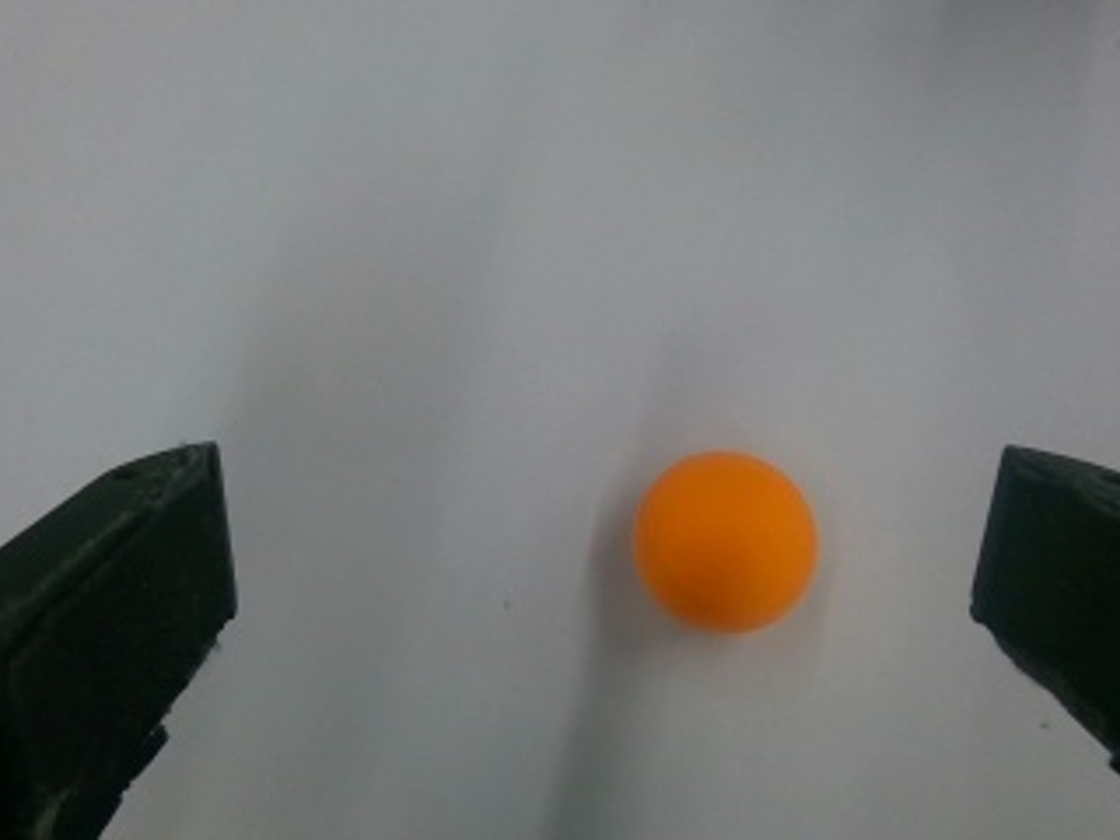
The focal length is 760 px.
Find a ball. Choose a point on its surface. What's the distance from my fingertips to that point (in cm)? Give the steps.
Where the fingertips would meet: at (600, 470), depth ~ 11.4 cm
Ball: at (726, 537), depth ~ 15.7 cm
Forward = object depth - fingertip depth = 15.7 - 11.4 = 4.3 cm
Right of the fingertips ~ 3.0 cm
Down from the fingertips ~ 1.7 cm
Total distance = sqrt(forward**2 + right**2 + down**2) = sqrt(4.3**2 + 3.0**2 + 1.7**2) = 5.5 cm
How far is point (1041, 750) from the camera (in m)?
0.172
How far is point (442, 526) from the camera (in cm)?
20.5
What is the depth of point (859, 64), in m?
0.224
